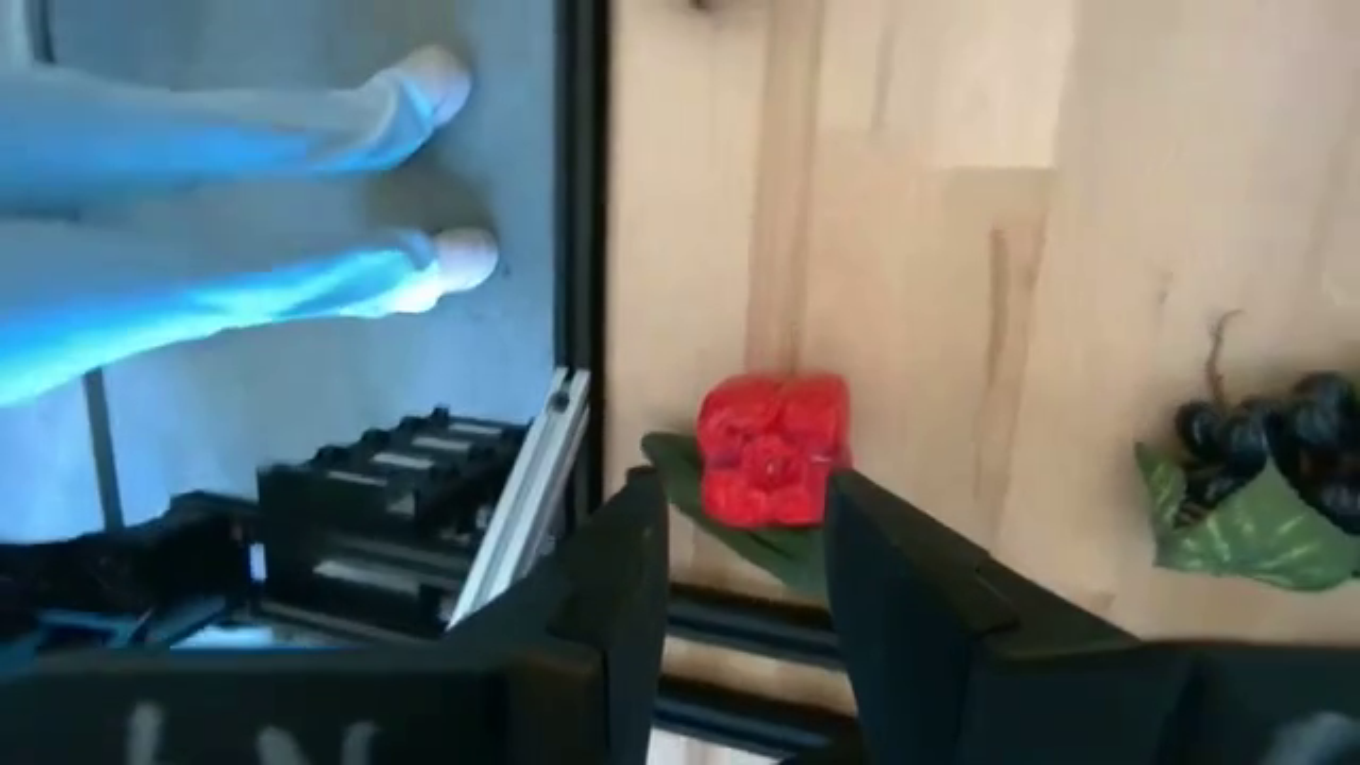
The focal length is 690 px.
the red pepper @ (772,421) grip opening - 5.2 centimeters.
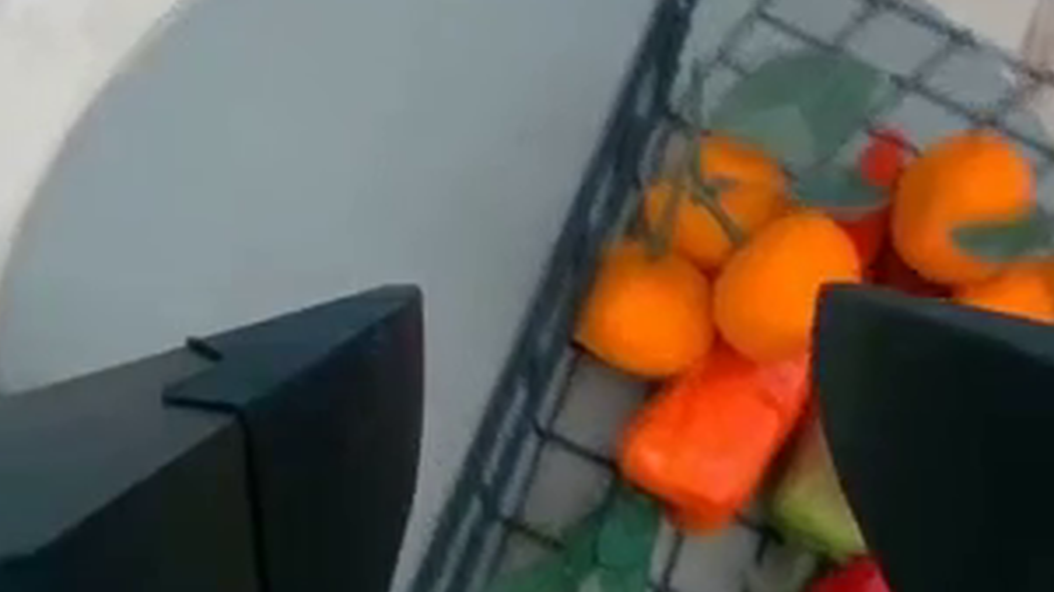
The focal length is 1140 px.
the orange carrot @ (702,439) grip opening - 3.7 centimeters.
